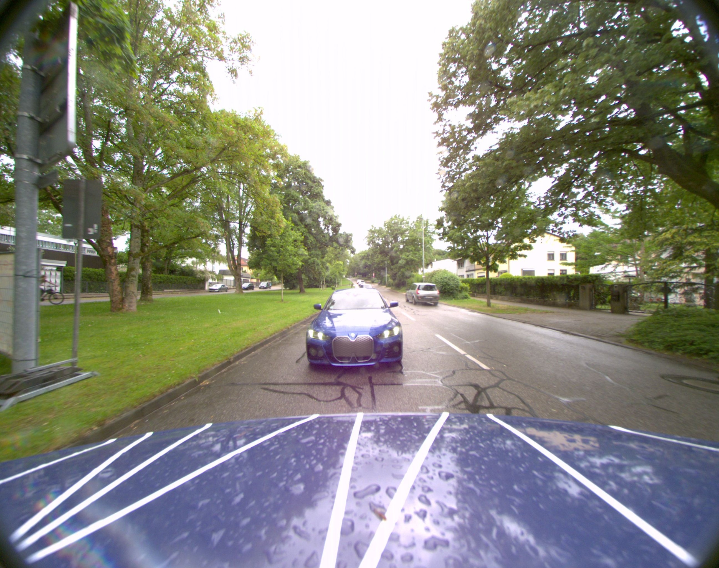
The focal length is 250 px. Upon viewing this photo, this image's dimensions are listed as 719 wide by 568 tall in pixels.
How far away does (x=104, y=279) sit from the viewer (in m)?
9.40

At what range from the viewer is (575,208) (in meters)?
9.96

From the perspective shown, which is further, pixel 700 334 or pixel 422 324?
pixel 422 324

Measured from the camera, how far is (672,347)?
5640 millimetres

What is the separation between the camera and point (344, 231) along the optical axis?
28638mm

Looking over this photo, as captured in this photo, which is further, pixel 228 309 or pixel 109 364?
pixel 228 309

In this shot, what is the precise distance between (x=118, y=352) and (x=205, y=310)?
27.2 feet

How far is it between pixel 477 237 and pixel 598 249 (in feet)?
36.1

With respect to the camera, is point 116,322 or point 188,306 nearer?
point 116,322

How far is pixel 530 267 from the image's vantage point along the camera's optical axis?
39517 mm

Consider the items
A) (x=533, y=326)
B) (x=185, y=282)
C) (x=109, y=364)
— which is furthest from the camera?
(x=185, y=282)

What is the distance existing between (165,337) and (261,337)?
2.46m

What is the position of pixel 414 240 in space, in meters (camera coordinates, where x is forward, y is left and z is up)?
(40.60, -8.64, 7.52)

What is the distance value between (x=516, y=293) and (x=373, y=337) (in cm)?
1816

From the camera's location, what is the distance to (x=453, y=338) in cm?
748

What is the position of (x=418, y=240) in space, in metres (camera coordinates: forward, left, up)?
(41.16, -9.33, 7.48)

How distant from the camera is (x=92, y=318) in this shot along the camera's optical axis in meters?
9.08

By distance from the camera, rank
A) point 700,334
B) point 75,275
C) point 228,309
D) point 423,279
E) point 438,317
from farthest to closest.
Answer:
1. point 423,279
2. point 228,309
3. point 438,317
4. point 700,334
5. point 75,275

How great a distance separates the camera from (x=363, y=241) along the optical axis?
1934 inches

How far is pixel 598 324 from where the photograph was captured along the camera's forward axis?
979 cm

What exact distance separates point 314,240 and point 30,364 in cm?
2422

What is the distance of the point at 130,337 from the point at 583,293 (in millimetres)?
18694

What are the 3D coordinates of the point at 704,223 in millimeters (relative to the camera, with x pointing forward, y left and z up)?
(7769, -10580, 1954)
